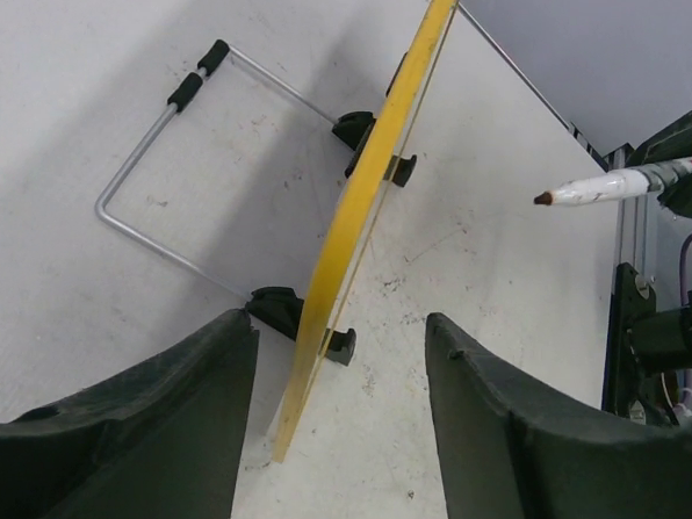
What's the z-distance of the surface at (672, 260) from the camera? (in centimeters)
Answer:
Approximately 67.7 cm.
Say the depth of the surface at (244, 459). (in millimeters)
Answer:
About 272 mm from the camera.
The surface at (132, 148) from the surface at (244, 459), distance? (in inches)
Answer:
They're about 7.3 in apart.
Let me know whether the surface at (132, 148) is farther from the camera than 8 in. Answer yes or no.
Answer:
yes
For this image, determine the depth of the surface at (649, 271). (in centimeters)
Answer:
Somewhere near 62.0 cm.
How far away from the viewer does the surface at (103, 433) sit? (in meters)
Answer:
0.065 m, roughly.
